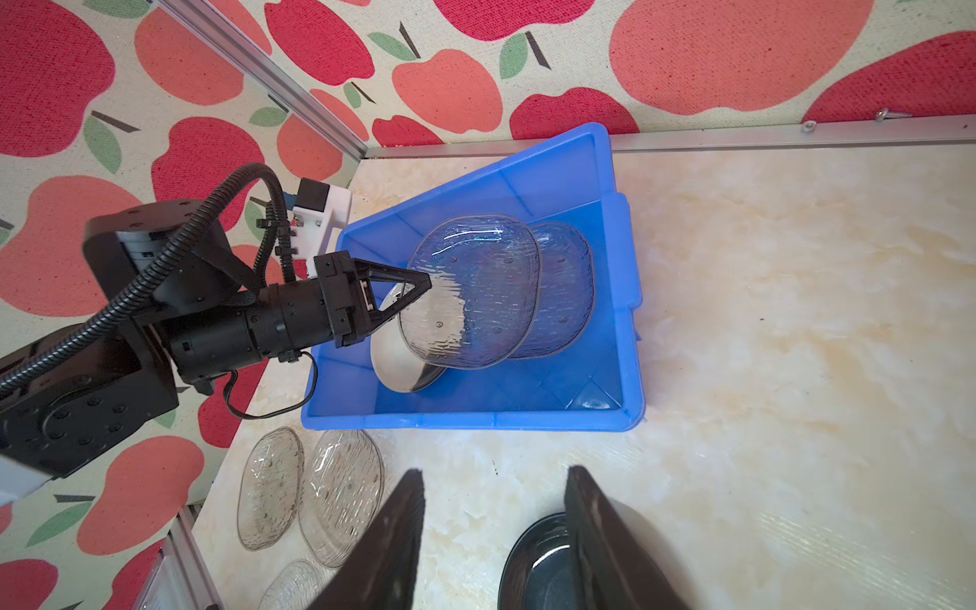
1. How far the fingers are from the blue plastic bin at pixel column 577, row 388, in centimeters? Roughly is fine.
25cm
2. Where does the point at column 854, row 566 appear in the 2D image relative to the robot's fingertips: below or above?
below
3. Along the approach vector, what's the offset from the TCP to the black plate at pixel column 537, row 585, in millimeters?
93mm
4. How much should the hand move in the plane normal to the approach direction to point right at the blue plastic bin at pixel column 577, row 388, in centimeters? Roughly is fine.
right 9cm, then down 14cm
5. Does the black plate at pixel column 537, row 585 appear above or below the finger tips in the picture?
below
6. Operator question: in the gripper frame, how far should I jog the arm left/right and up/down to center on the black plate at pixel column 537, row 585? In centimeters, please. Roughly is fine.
right 4cm, then down 26cm
